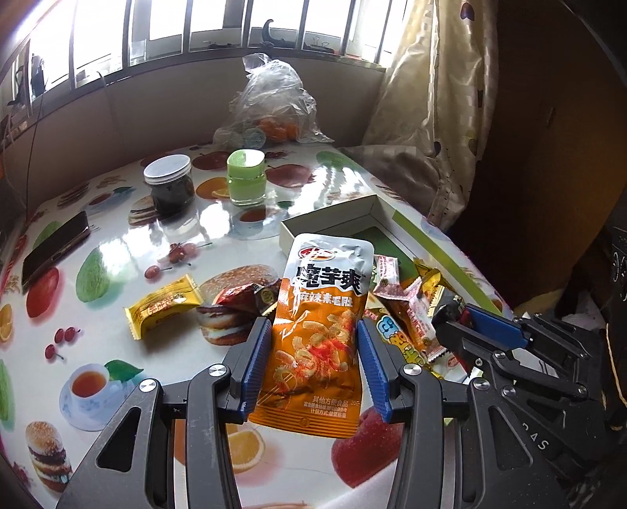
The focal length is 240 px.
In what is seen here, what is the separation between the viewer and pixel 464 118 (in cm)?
47.5

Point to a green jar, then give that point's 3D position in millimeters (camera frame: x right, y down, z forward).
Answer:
(247,176), at (-81, -109, 284)

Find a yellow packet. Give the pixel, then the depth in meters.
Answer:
(165, 305), 0.183 meters

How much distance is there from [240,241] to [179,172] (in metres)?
0.128

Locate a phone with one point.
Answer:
[55,247]

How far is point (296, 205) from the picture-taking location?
0.329m

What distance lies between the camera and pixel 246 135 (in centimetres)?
42.2

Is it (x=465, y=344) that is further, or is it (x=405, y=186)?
(x=405, y=186)

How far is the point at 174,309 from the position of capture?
188mm

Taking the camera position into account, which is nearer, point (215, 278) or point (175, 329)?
point (175, 329)

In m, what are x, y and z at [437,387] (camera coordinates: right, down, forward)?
(0.042, 0.042, 0.065)

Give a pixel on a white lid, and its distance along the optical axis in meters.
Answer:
(167, 168), 0.261 meters

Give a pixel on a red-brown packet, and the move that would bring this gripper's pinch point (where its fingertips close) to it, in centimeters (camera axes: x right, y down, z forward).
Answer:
(239,294), offset (-6.1, -0.8, 6.7)

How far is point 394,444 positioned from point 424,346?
0.092m

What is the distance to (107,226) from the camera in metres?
0.256

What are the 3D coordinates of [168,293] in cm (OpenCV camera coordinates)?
(-13.0, 2.8, 19.1)

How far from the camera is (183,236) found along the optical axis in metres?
0.264

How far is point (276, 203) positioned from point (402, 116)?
0.573m

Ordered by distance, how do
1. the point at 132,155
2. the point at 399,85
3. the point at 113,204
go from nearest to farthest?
the point at 113,204, the point at 132,155, the point at 399,85

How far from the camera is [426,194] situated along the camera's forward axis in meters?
0.610

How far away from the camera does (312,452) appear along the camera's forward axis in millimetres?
141

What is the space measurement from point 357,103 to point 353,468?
0.812 m
